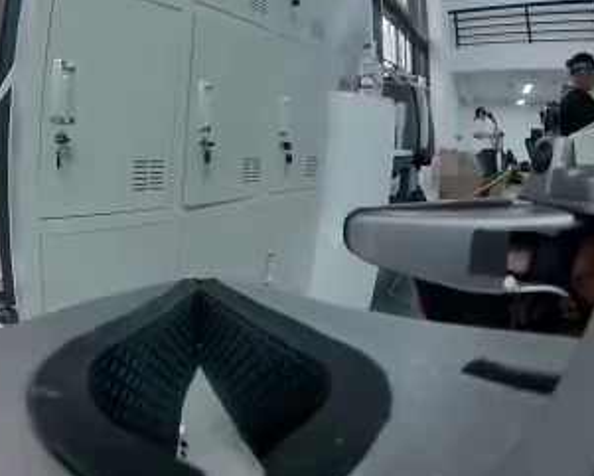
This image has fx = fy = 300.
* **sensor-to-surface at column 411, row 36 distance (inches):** 160.0
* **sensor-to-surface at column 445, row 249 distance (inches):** 5.3
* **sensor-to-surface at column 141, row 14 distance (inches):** 14.9
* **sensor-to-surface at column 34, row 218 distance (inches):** 14.3
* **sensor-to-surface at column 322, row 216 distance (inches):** 44.2
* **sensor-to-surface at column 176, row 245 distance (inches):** 24.5
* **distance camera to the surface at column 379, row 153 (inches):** 50.4
